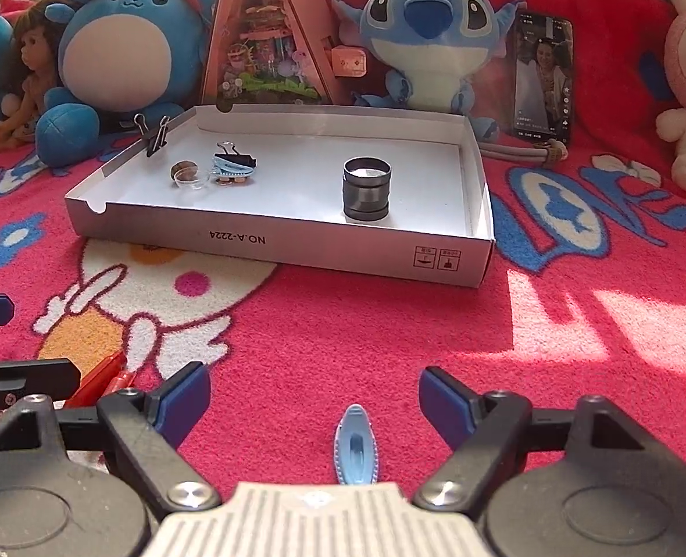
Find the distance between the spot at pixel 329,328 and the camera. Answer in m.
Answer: 0.229 m from the camera.
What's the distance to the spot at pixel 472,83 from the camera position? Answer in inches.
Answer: Looks like 18.1 in.
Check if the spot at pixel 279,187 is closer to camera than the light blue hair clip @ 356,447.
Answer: no
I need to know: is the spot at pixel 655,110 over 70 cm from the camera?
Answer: no
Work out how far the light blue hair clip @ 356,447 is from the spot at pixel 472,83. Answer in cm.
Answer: Around 44.4 cm, point to point.
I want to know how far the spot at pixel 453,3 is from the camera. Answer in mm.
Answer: Around 349 mm.
